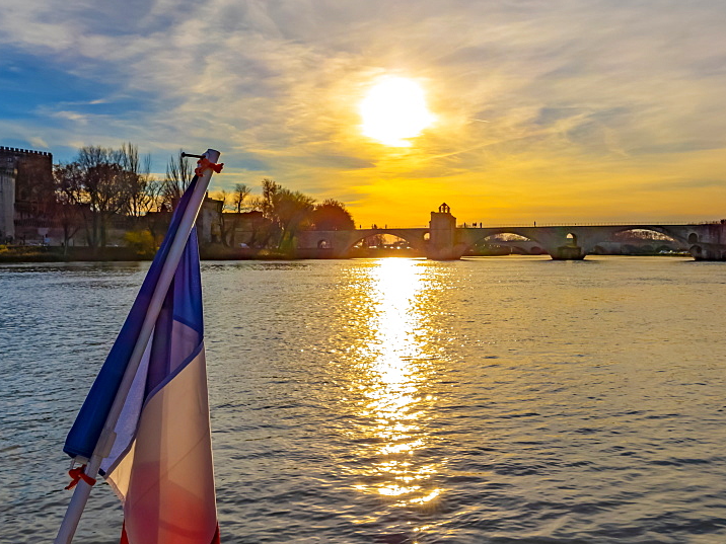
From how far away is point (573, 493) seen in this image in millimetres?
5957

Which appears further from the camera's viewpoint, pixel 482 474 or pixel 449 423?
pixel 449 423

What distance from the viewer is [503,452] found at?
23.6 feet

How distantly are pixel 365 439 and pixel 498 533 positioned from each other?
2.92m

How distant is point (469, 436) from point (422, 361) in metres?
6.13

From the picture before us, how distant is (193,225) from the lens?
2631 millimetres

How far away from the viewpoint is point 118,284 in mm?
41015

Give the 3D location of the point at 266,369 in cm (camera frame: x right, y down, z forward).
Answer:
(-160, 162, 1273)

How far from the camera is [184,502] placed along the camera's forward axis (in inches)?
105

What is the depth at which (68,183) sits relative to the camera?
7375 centimetres

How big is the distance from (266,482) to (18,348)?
423 inches

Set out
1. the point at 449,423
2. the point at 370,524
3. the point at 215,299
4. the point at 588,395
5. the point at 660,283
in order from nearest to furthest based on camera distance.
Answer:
the point at 370,524
the point at 449,423
the point at 588,395
the point at 215,299
the point at 660,283

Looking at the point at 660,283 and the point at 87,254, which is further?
the point at 87,254

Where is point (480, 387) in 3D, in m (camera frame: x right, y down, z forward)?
(1.69, 1.67, 10.91)

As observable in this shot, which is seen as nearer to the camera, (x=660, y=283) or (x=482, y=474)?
(x=482, y=474)

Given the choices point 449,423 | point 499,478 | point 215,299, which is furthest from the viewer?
point 215,299

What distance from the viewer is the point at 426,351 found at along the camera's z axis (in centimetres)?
1553

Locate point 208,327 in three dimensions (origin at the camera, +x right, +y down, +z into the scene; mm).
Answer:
(-3917, 1421, 19541)

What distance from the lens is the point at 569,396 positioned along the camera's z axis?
10047 mm

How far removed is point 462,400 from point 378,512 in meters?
4.46

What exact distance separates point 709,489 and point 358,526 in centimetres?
292

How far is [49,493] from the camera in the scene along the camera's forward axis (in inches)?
244

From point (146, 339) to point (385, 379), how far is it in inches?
379
